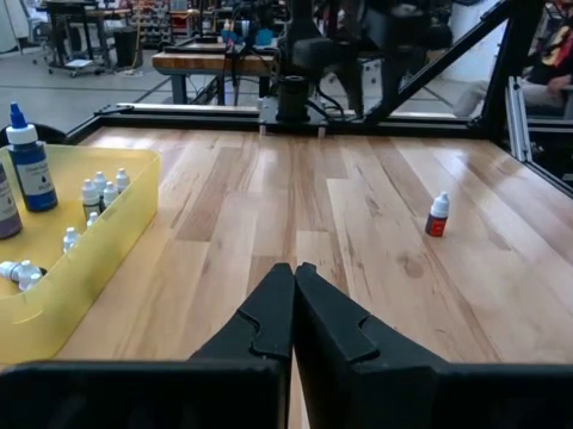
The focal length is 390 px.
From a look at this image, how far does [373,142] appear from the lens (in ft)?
2.360

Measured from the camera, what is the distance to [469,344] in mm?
290

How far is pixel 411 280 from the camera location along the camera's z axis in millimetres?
355

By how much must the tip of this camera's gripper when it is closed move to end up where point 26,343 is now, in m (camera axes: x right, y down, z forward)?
(-0.176, 0.066, 0.133)

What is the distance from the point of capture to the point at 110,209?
0.327m

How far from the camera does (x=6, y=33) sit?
423.6cm

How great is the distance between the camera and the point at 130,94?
12.117ft

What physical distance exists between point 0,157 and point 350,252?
40.4 centimetres

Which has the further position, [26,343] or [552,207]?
[552,207]

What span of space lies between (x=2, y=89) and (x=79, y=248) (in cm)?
459.9

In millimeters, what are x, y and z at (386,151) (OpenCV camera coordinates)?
(169, -107, 674)

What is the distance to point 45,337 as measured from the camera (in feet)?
0.821

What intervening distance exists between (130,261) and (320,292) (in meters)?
0.319

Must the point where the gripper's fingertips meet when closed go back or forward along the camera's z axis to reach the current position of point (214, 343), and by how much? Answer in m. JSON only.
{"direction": "back", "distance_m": 0.048}

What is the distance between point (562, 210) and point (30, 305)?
0.584 meters

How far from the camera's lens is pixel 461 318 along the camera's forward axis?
0.315 metres

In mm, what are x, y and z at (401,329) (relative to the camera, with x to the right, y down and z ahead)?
(87, 88, 299)

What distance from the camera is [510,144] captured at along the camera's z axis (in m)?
0.701

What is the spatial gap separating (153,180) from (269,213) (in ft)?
0.449

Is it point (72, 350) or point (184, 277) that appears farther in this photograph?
point (184, 277)

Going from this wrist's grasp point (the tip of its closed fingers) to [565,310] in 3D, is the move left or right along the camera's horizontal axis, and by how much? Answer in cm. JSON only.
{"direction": "right", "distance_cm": 22.9}

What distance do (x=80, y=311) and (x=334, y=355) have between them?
284mm

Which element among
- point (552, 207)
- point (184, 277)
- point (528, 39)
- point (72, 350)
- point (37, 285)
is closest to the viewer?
point (37, 285)

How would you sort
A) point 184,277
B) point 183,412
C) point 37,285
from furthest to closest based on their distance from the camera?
1. point 184,277
2. point 37,285
3. point 183,412

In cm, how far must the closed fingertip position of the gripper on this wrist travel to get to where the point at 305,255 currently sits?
27.3

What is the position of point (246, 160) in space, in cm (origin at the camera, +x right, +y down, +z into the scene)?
(-6.5, -8.6, 61.4)

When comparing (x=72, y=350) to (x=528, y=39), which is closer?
(x=72, y=350)
